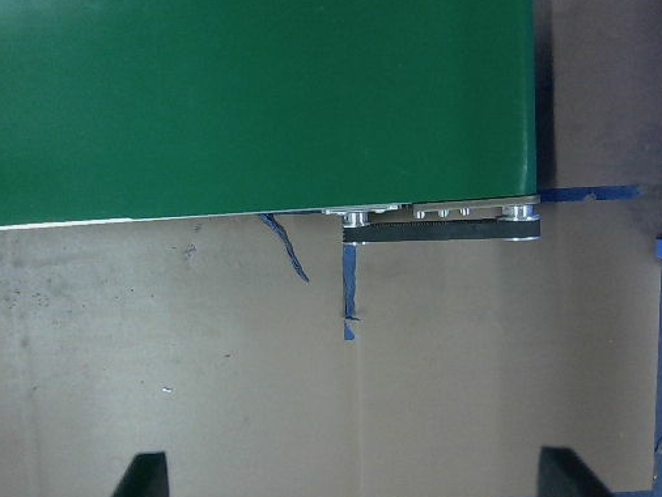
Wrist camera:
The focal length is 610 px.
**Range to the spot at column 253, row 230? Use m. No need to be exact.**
About 0.45 m from the camera.

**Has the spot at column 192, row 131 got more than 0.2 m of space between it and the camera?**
yes

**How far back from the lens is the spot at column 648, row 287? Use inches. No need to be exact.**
It's 18 in away.

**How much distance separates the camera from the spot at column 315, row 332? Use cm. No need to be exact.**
Roughly 46 cm.

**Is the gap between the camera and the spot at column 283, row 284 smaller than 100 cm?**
yes

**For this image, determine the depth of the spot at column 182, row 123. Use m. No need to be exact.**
Depth: 0.37 m.

